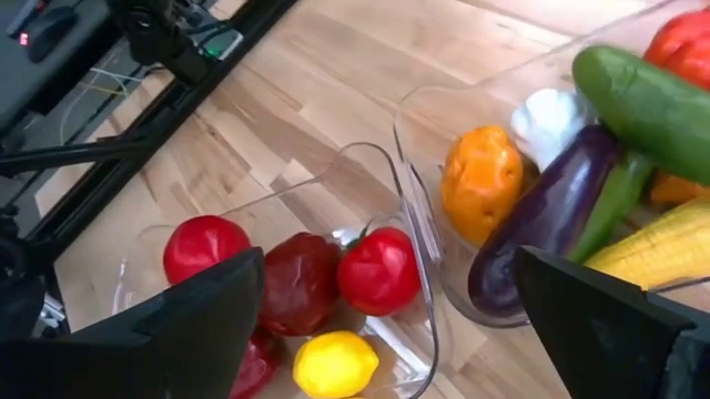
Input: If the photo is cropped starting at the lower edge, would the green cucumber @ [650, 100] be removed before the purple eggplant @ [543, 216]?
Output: No.
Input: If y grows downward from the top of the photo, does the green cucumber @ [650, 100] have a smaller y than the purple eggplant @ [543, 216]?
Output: Yes.
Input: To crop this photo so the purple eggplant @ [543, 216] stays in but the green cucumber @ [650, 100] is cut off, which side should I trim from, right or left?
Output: Right.
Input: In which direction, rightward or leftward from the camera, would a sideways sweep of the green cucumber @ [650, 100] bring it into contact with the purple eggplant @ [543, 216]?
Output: Leftward.
